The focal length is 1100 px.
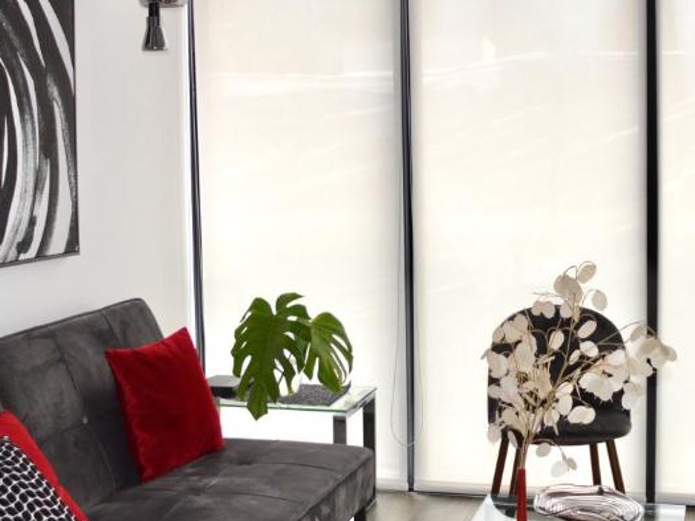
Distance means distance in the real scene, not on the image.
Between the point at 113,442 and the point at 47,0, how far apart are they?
59.8 inches

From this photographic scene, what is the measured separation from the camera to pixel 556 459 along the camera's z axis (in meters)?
4.55

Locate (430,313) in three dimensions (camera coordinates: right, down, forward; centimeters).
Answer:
(36, 23, 478)

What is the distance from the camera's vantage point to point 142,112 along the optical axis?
457cm

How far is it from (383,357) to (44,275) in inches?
63.7

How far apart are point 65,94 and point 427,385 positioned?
77.9 inches

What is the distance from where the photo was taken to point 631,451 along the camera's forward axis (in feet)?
15.1

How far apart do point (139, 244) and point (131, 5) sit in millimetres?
970

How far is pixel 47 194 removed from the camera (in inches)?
150

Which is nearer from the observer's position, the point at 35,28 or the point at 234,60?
the point at 35,28

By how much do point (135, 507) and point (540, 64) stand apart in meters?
2.44

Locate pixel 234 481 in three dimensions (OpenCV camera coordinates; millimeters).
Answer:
(-356, 696, 3486)

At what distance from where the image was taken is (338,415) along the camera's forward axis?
4158mm

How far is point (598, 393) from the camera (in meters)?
2.41

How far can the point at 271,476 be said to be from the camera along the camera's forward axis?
3556mm

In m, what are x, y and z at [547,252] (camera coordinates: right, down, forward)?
(0.84, -0.03, 4.61)

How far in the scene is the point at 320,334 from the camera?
413 cm

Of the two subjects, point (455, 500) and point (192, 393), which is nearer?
point (192, 393)

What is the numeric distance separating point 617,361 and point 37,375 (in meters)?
1.82

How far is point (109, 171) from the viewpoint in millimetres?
4320

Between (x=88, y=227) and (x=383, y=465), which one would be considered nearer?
(x=88, y=227)
